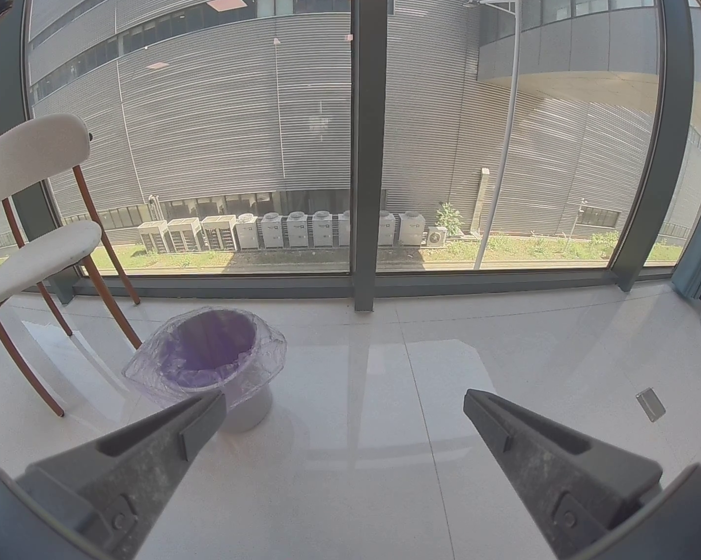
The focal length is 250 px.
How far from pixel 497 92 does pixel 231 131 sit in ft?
2.909

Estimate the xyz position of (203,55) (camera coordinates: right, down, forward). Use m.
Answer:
(-0.450, -0.683, 0.545)

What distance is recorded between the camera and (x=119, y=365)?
2.095ft

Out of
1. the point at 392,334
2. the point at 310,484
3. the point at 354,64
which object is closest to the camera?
the point at 310,484

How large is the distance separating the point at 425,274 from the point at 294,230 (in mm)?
541

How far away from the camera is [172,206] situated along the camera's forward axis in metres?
0.826

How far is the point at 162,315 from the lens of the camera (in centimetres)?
84.8

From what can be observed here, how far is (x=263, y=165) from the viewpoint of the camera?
769 mm

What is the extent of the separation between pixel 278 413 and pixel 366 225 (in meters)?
0.554

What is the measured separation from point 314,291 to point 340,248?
0.188m

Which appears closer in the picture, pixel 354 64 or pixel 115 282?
pixel 354 64

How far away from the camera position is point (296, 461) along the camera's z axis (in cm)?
49.2

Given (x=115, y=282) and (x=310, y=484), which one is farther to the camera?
(x=115, y=282)

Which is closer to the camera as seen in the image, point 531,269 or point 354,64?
point 354,64

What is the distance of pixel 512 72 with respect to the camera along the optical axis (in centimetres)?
60.9

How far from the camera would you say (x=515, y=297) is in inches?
37.84

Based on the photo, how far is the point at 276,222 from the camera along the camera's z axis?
88.6cm

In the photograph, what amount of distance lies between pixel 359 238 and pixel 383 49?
0.500 metres

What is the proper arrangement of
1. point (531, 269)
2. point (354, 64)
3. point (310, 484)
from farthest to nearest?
point (531, 269), point (354, 64), point (310, 484)

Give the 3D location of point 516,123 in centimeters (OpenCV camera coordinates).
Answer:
(58.7, -54.3, 71.2)

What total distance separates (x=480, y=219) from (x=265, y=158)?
2.672 feet

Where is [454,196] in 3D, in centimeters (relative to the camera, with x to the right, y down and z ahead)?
(37.9, -30.0, 86.3)

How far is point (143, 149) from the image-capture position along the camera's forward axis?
2.261 ft
